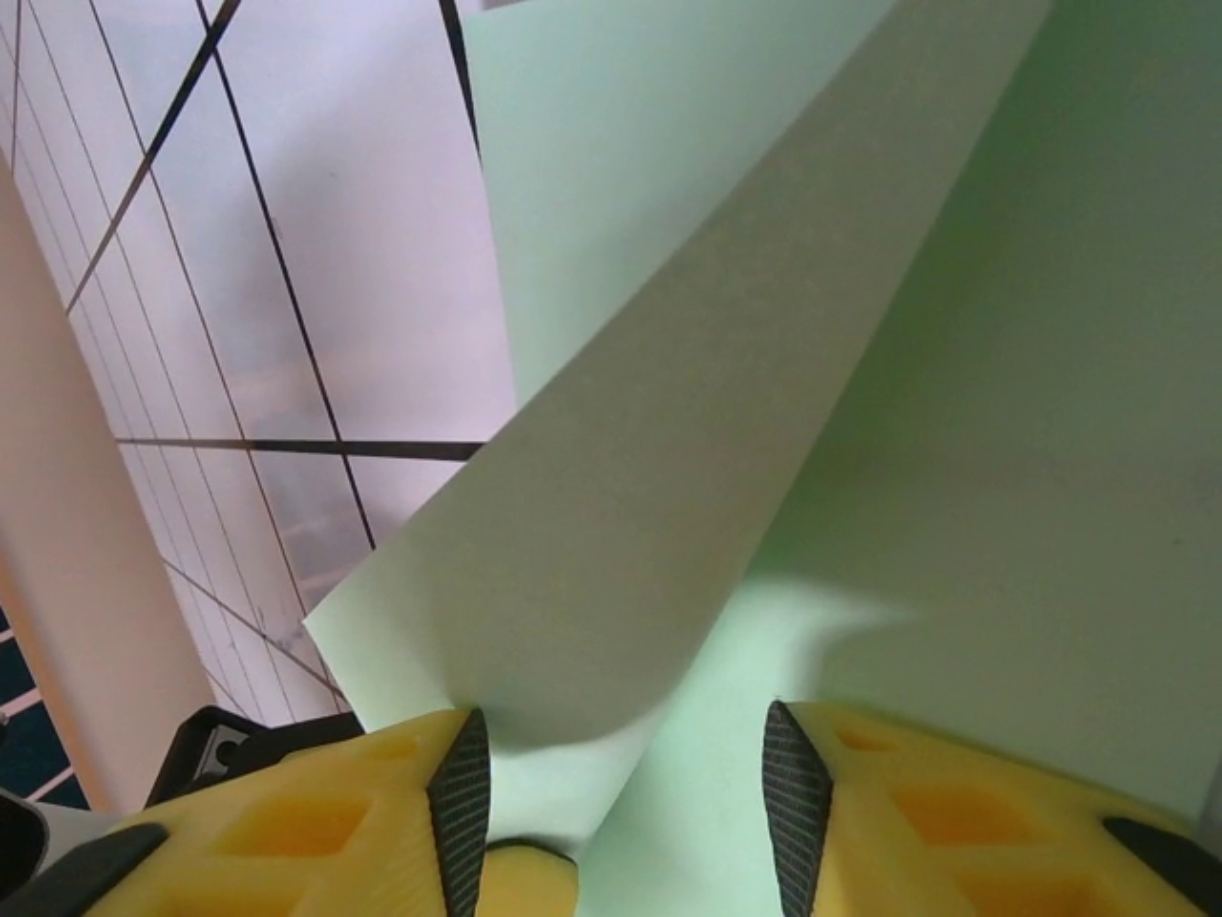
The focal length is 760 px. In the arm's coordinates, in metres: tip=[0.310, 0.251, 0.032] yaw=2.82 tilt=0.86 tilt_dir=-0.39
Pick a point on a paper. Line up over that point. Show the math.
Paper: pixel (554, 593)
Spot straight below the gripper: (664, 720)
Offset right in the picture: about -0.009 m
Offset up in the picture: about 0.019 m
Picture right, in the arm's axes = (cos(yaw), sin(yaw)) = (cos(2.82), sin(2.82)) = (-0.949, 0.316)
Picture up, in the arm's axes = (-sin(yaw), cos(yaw)) = (-0.316, -0.949)
Move = offset right * picture right + offset up * picture up = -0.009 * (-0.949, 0.316) + 0.019 * (-0.316, -0.949) = (0.003, -0.021) m
New position = tip + move = (0.310, 0.251) + (0.003, -0.021) = (0.313, 0.230) m
Length of the move = sqrt(0.003^2 + (-0.021)^2) = 0.021 m
Lined up already (within 0.02 m)? 0.021 >= 0.02, so no
